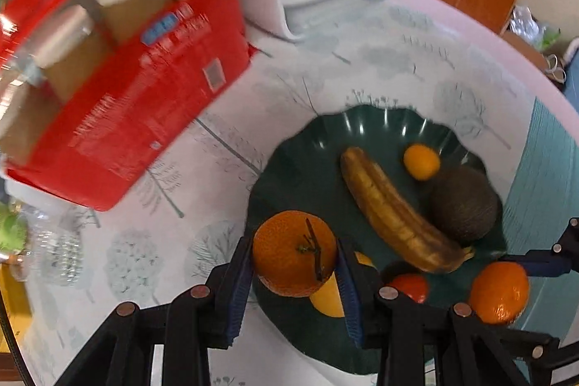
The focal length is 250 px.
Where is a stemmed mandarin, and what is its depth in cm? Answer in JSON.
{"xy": [292, 252], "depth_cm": 9.7}
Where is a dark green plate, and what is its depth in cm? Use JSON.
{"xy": [312, 157], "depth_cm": 23.0}
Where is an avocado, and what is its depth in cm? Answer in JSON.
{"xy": [463, 204], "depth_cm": 16.0}
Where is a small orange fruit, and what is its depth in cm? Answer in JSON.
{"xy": [421, 161], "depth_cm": 20.4}
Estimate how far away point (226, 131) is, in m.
0.27
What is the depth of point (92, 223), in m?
0.24
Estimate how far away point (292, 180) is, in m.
0.22
